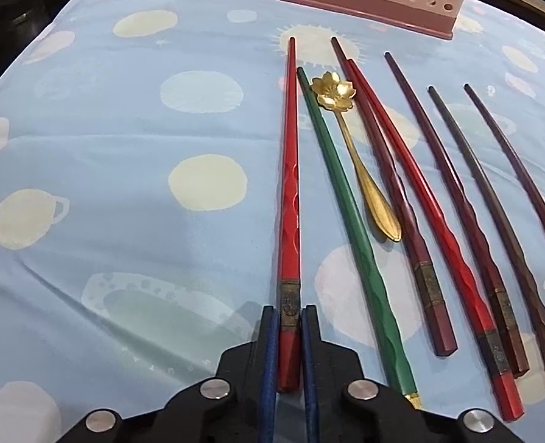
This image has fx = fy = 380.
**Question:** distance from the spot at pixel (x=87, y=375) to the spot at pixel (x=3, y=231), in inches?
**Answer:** 3.2

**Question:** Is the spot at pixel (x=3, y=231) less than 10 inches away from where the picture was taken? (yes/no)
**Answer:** yes

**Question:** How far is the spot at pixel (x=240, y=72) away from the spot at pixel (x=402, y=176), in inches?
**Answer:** 4.7

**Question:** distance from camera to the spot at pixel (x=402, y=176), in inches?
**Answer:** 7.3

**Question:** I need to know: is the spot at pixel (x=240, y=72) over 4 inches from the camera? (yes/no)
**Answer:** yes

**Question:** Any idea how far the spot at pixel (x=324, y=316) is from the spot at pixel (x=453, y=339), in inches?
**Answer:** 2.1

